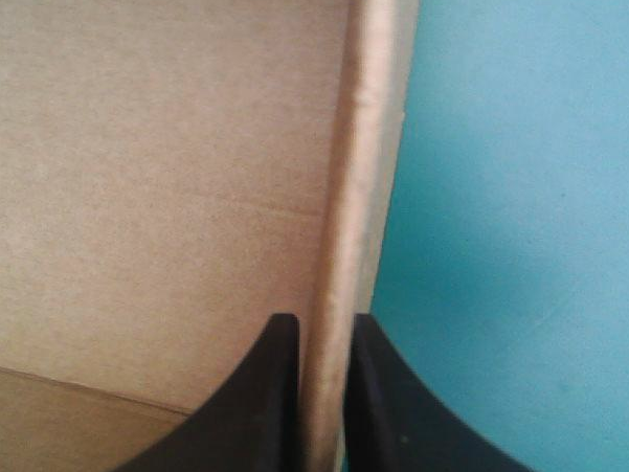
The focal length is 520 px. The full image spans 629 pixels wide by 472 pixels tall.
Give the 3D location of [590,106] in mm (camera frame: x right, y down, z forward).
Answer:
(83, -39, 156)

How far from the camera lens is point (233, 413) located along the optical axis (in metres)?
0.079

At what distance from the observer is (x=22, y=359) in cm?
19.7

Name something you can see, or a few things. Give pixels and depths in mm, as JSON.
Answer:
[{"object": "box", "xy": [160, 176], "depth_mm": 177}]

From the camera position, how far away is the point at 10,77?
180 mm

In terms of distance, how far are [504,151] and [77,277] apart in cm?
15.3

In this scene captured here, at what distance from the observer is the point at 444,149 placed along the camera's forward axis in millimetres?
167

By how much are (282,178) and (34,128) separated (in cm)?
9.1

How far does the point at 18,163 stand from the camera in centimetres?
18.5

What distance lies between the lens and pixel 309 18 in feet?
0.526

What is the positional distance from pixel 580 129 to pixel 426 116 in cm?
4.6

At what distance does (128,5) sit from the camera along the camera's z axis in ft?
0.555

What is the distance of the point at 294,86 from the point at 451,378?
0.364ft

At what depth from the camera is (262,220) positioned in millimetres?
173

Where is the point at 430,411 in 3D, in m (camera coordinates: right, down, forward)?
(0.018, 0.027, 0.081)
